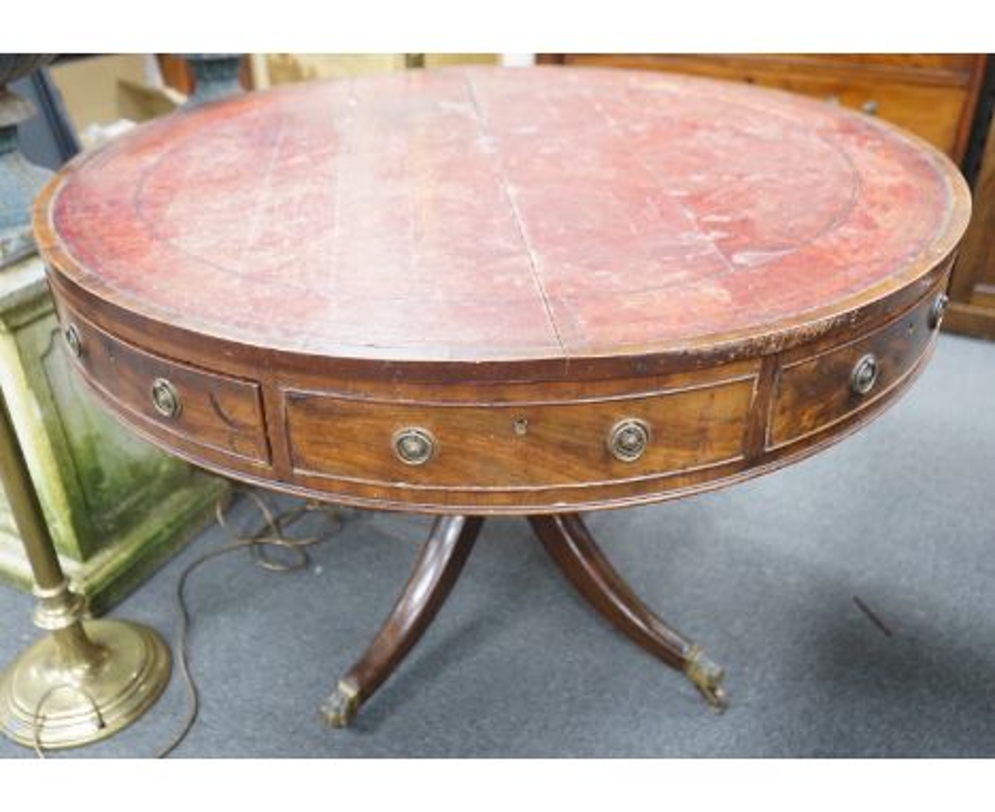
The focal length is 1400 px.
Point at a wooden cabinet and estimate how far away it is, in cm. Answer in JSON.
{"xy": [842, 79], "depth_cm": 301.3}
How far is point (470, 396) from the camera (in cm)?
147.3
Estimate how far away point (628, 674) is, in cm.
218.6
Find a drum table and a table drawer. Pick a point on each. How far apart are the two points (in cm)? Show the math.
Drum table: pixel (500, 298), depth ≈ 154.0 cm
Table drawer: pixel (515, 438), depth ≈ 149.9 cm
Difference in the image plane ≈ 15.5 cm
Depth difference = 154.0 − 149.9 = 4.1 cm
Straight-line distance = √(difference in the image plane² + depth difference²) = √(15.5² + 4.1²) = 16.0 cm
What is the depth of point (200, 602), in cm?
234.7
